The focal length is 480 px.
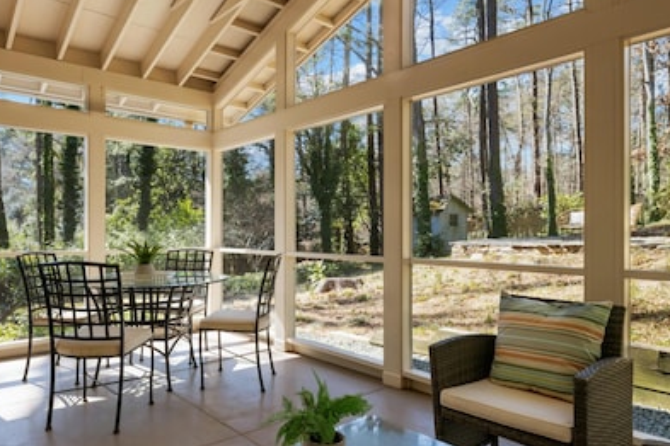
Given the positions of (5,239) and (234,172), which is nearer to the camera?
(5,239)

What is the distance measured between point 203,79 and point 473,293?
4.30 m

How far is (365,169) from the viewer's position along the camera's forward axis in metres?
4.48

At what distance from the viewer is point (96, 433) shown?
290 centimetres

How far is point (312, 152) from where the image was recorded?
497 centimetres

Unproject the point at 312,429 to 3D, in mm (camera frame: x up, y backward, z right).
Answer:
(-678, -1563, -81)

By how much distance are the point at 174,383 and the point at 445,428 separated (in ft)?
7.66

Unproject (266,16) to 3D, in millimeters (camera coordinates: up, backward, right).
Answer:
(2376, -5450, -809)

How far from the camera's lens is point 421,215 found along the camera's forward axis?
404cm

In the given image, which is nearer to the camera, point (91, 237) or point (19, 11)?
point (19, 11)

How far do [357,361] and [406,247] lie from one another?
1.18m

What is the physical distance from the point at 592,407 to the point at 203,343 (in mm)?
4025

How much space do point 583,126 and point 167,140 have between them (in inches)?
173

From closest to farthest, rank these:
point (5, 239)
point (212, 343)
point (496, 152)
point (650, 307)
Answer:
point (650, 307)
point (496, 152)
point (5, 239)
point (212, 343)

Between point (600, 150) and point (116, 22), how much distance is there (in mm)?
4575

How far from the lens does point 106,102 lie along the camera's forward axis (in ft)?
17.1

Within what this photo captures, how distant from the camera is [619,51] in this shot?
3.02m

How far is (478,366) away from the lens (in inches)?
108

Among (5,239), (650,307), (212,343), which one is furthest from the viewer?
(212,343)

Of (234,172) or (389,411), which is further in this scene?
(234,172)

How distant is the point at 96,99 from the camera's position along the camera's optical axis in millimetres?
5093

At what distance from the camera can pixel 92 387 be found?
11.9ft

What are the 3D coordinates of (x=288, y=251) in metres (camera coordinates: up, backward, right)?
(-0.30, -5.09, -0.52)
